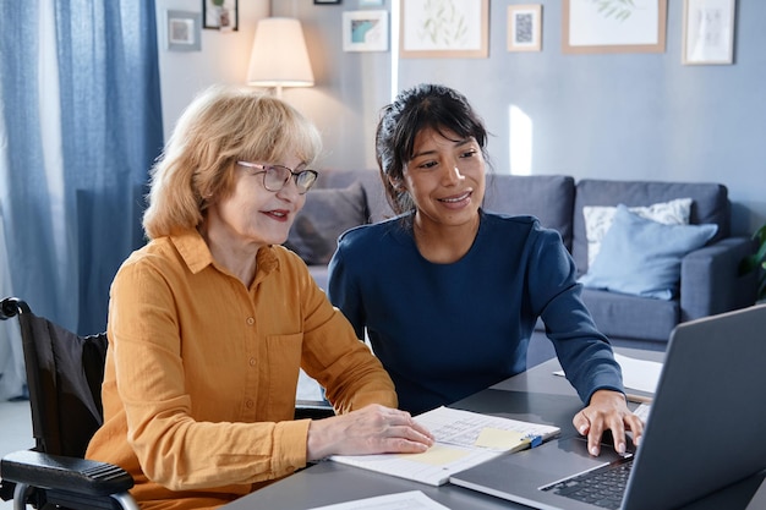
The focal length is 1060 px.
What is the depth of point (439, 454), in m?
1.533
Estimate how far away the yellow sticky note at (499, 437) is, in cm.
160.8
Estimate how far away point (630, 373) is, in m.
2.043
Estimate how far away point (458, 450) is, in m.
1.584
